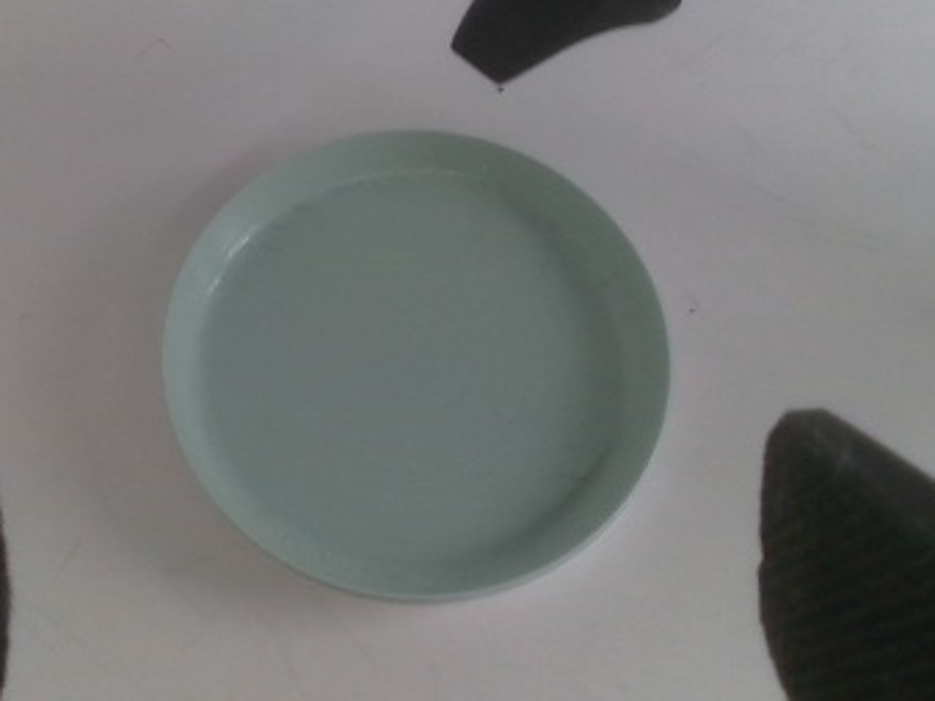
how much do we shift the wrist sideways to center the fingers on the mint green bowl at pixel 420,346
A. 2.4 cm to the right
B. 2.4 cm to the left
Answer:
A
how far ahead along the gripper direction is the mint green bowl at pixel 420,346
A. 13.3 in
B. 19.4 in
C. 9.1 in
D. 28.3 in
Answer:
A
